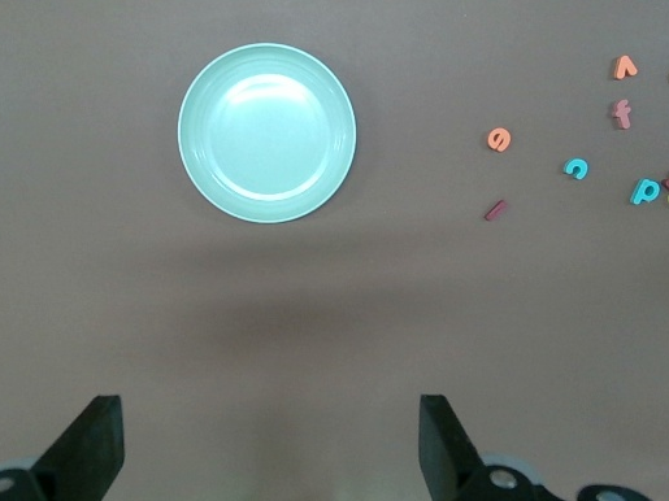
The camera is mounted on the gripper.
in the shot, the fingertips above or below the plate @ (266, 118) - below
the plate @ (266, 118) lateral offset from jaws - left: 3.3 cm
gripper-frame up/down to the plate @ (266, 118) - up: 13.6 cm
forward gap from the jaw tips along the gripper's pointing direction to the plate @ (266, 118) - 42.1 cm
